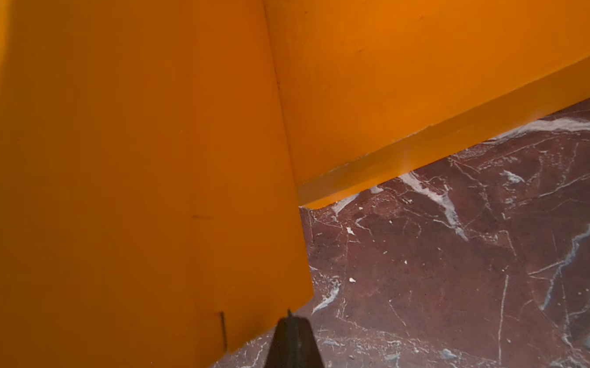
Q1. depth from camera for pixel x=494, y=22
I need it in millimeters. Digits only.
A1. 150

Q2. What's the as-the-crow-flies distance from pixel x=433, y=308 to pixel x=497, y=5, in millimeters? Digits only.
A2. 206

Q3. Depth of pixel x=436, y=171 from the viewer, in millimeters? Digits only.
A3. 260

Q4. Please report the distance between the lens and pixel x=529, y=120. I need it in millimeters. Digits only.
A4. 235

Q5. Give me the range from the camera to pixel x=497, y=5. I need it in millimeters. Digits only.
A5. 150

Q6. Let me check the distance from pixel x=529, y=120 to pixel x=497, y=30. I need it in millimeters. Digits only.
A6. 122

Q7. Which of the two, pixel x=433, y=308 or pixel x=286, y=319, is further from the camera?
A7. pixel x=433, y=308

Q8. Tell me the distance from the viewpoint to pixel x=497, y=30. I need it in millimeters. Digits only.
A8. 149

